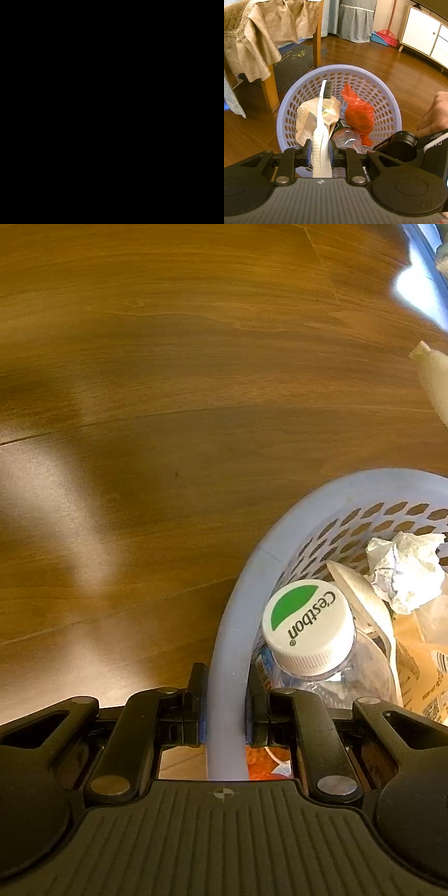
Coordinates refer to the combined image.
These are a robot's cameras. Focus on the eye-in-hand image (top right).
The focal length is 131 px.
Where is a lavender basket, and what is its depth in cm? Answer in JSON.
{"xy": [392, 104], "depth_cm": 22.4}
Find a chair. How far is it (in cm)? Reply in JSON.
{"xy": [268, 43], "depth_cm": 24.0}
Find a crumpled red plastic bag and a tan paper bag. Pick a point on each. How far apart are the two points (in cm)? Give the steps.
Crumpled red plastic bag: at (359, 115), depth ≈ 26.3 cm
Tan paper bag: at (306, 120), depth ≈ 25.4 cm
Gap in the image plane ≈ 10.8 cm
Depth gap = 26.3 − 25.4 = 0.9 cm
Straight-line distance = √(gap in the image plane² + depth gap²) = √(10.8² + 0.9²) = 10.8 cm
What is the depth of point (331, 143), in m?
0.129
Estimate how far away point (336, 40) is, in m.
1.115
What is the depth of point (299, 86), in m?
0.260
